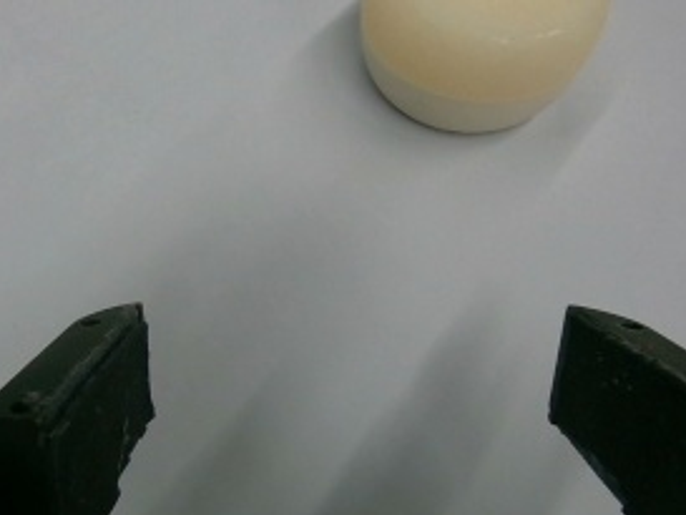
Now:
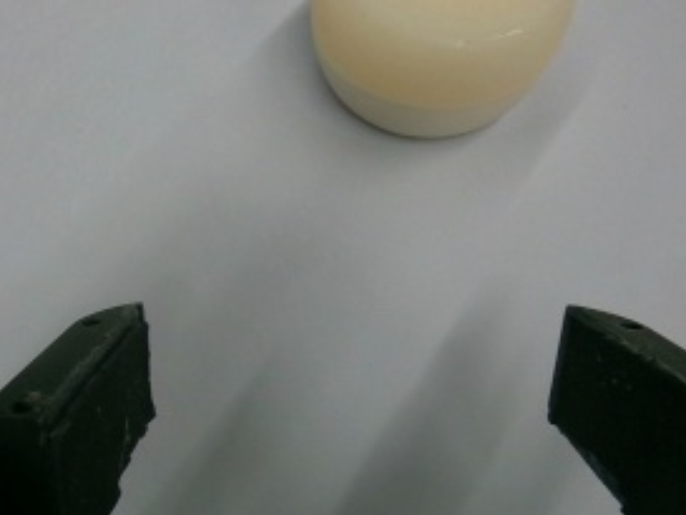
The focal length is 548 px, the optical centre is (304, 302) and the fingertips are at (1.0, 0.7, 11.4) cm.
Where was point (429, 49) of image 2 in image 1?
[474, 44]
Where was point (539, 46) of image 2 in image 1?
[575, 47]
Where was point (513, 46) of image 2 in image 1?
[552, 46]
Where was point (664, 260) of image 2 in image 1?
[677, 264]
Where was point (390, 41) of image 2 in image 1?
[438, 35]
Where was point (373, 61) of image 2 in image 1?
[420, 54]
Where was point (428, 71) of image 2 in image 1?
[472, 65]
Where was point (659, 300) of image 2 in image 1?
[670, 303]
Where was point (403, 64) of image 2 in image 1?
[449, 57]
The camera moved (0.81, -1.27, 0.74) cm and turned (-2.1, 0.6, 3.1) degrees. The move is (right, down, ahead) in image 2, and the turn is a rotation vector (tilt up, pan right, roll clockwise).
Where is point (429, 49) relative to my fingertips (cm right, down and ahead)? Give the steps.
Same point in image 1: (474, 44)
Lens distortion: small
With the camera's turn undone = (474, 44) rotated by (2.1, -0.6, -3.1) degrees = (456, 11)
Shift in y = 11 - 49 = -38 px
Pixels from centre = 11 - 302 = -291 px
Depth = (focal length × move down - pixels from centre × move ahead) / shift = (548 × (-1.27) - (-291) × 0.74) / (-38) = (-695.96 - (-215.34)) / (-38) = -480.62 / (-38) = 12.6 cm
Right of the camera = (x - centre x) × depth / focal length = (429 - 304) × 12.6 / 548 = 2.9 cm
Down from the camera = (y - centre y) × depth / focal length = (49 - 302) × 12.6 / 548 = -5.8 cm
From the fingertips = (right, down, depth) - fingertips = (2.9, -5.8, 12.6) - (1.0, 0.7, 11.4) = (1.9, -6.5, 1.2) cm
Between the fingers? no
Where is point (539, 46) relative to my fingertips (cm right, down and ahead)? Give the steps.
Same point in image 1: (575, 47)
Lens distortion: small
With the camera's turn undone = (575, 47) rotated by (2.1, -0.6, -3.1) degrees = (558, 9)
Shift in y = 9 - 46 = -37 px
Pixels from centre = 9 - 302 = -293 px
Depth = (focal length × move down - pixels from centre × move ahead) / shift = (548 × (-1.27) - (-293) × 0.74) / (-37) = (-695.96 - (-216.82)) / (-37) = -479.14 / (-37) = 12.9 cm
Right of the camera = (x - centre x) × depth / focal length = (539 - 304) × 12.9 / 548 = 5.5 cm
Down from the camera = (y - centre y) × depth / focal length = (46 - 302) × 12.9 / 548 = -6.0 cm
From the fingertips = (right, down, depth) - fingertips = (5.5, -6.0, 12.9) - (1.0, 0.7, 11.4) = (4.5, -6.7, 1.5) cm
Between the fingers? no
